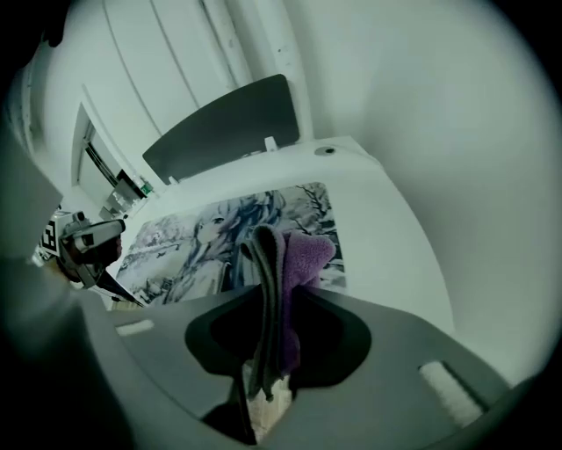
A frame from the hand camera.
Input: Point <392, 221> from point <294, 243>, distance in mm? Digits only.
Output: 194
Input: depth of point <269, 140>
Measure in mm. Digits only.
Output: 453
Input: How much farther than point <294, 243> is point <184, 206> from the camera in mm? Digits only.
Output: 320
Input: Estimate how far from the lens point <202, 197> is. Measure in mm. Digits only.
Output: 415
